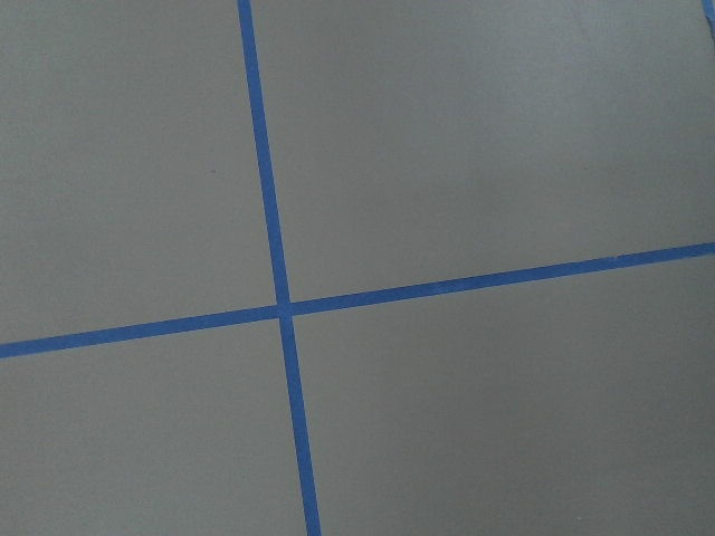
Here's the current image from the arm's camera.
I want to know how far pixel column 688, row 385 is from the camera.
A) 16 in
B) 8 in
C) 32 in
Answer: A
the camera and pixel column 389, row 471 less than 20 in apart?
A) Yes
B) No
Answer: A
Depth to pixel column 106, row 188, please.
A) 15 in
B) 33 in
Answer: A
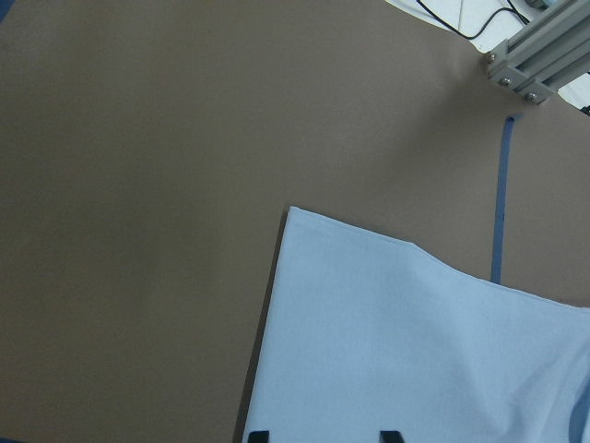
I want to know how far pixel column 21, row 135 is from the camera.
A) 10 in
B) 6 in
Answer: A
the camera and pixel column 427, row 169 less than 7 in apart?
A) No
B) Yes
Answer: A
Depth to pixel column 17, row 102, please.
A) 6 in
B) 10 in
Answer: B
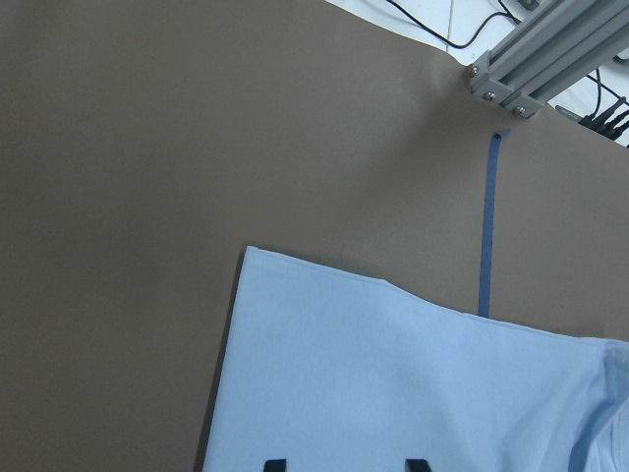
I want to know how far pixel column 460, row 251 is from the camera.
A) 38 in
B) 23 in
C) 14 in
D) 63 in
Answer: C
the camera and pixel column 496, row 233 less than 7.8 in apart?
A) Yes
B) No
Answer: B
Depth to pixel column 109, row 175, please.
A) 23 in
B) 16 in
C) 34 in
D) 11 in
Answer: D
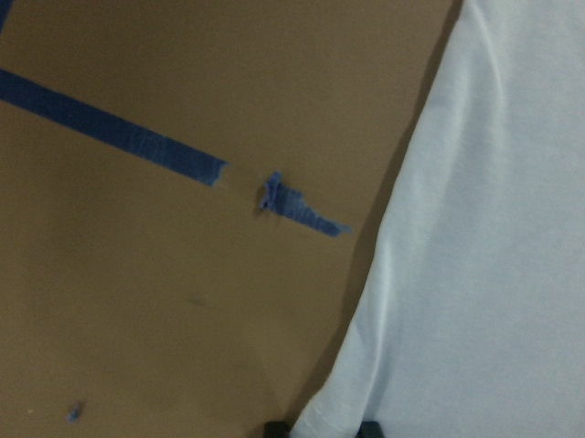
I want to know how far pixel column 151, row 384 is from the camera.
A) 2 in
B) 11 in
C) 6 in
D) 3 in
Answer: C
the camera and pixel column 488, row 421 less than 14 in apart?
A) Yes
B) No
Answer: A
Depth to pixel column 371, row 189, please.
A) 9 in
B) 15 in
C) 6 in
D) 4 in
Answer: C
